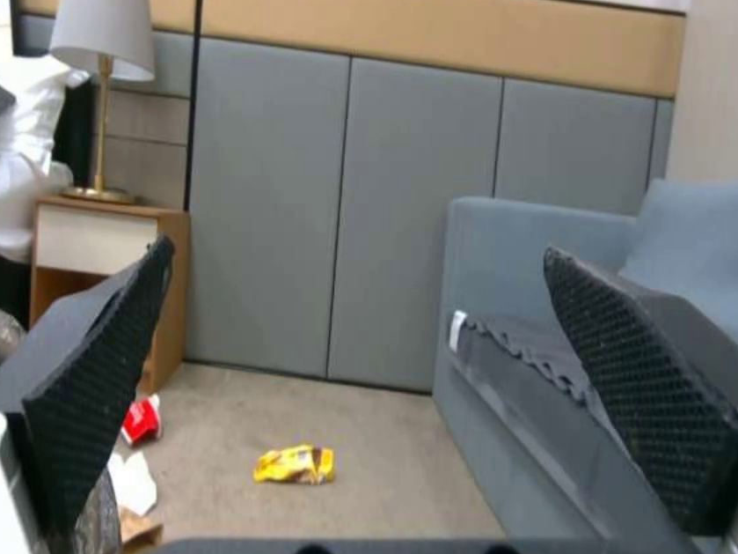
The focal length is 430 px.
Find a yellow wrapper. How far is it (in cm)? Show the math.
Pixel: (296, 464)
Opposite edges: (257, 462), (334, 465)
Apparent span = sqrt((334 - 257)^2 + (465 - 462)^2) = 77 px
Physical span ≈ 17.8 cm
Depth = focal length * physical span / apparent span = 430 * 17.8 / 77 = 99.4 cm
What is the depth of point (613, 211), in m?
1.565
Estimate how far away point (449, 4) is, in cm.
151.4
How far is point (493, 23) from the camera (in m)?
1.518
